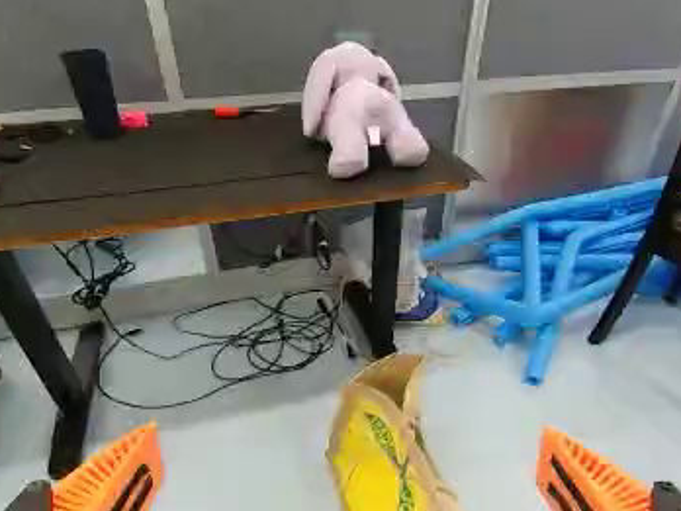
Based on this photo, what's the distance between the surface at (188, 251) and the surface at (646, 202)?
Between the surface at (188, 251) and the surface at (646, 202), the distance is 1.75 meters.

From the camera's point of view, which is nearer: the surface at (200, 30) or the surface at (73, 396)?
Between the surface at (200, 30) and the surface at (73, 396), the one closer to the camera is the surface at (73, 396).

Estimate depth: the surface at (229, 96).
The distance between the lens and the surface at (229, 96) is 1.40 meters.

